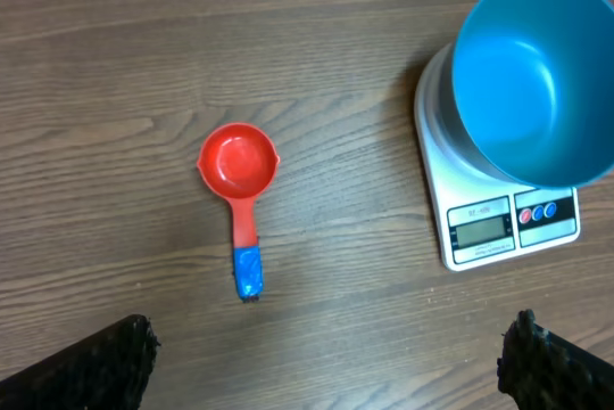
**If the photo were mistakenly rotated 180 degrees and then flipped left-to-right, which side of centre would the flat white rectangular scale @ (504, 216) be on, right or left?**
right

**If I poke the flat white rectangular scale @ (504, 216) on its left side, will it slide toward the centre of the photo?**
no

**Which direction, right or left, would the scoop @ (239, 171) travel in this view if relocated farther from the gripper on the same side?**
left

